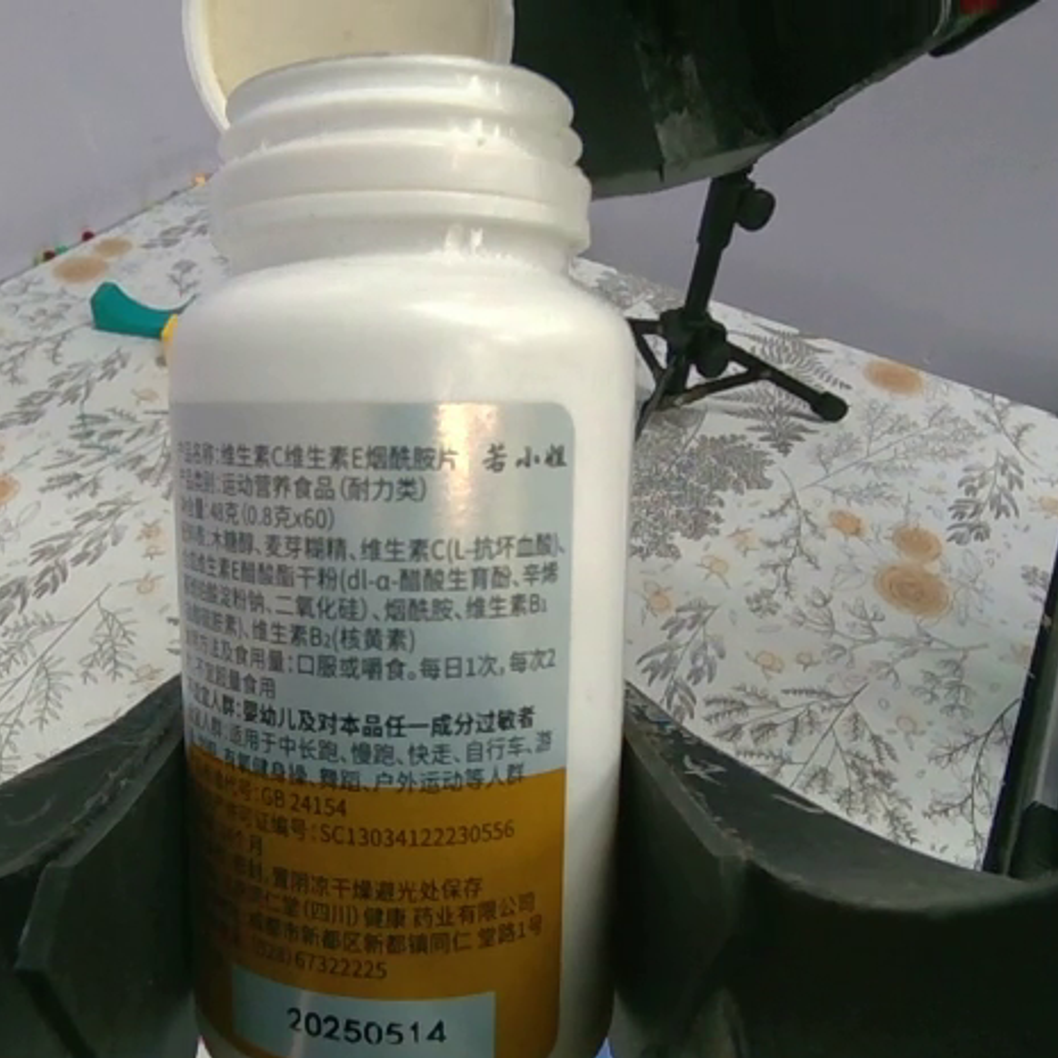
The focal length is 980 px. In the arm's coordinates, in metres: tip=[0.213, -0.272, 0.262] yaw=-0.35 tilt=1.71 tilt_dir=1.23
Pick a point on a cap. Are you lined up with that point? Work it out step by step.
Cap: pixel (249, 46)
Where the gripper would land if it went straight down: (404, 679)
Offset right in the picture ≈ -0.022 m
Offset up in the picture ≈ 0.028 m
Picture right, in the arm's axes = (cos(yaw), sin(yaw)) = (cos(-0.35), sin(-0.35)) = (0.939, -0.343)
Picture up, in the arm's axes = (-sin(yaw), cos(yaw)) = (0.343, 0.939)
Move = offset right × picture right + offset up × picture up = -0.022 × (0.939, -0.343) + 0.028 × (0.343, 0.939) = (-0.011, 0.034) m
Target = tip + move = (0.213, -0.272) + (-0.011, 0.034) = (0.202, -0.238) m
Length of the move = √((-0.011)² + 0.034²) = 0.036 m
Lined up (within 0.02 m)? 0.036 ≥ 0.02, so no
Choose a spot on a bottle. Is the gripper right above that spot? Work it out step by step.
Bottle: pixel (403, 369)
Where the gripper would land if it went straight down: (404, 679)
Offset right in the picture ≈ -0.002 m
Offset up in the picture ≈ -0.026 m (as if seen from straight overhead; perspective puts the point's pixel above the landing spot)
Picture right, in the arm's axes = (cos(yaw), sin(yaw)) = (cos(-0.35), sin(-0.35)) = (0.939, -0.343)
Picture up, in the arm's axes = (-sin(yaw), cos(yaw)) = (0.343, 0.939)
Move = offset right × picture right + offset up × picture up = -0.002 × (0.939, -0.343) + (-0.026) × (0.343, 0.939) = (-0.011, -0.024) m
Target = tip + move = (0.213, -0.272) + (-0.011, -0.024) = (0.202, -0.296) m
Length of the move = √((-0.011)² + (-0.024)²) = 0.026 m
Lined up (within 0.02 m)? 0.026 ≥ 0.02, so no
